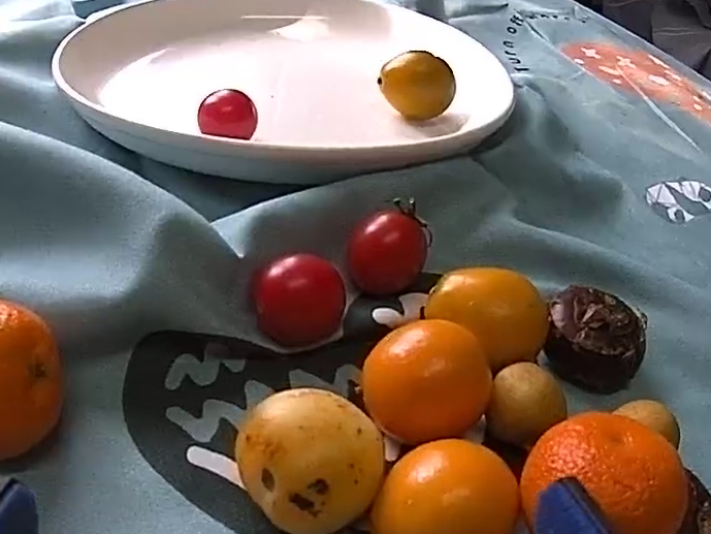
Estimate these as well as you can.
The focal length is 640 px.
To move the speckled yellow fruit at (310,456) onto the spot of the dark wrinkled fruit at (595,339) by the shortest path, which way does it go in the image, right or left? right
Which way in the image should the dark wrinkled fruit at (595,339) be dragged so it ends up nearer the speckled yellow fruit at (310,456), left or right? left
Swinging the camera left or right: which one points it more away from the white plate at (137,73)? right
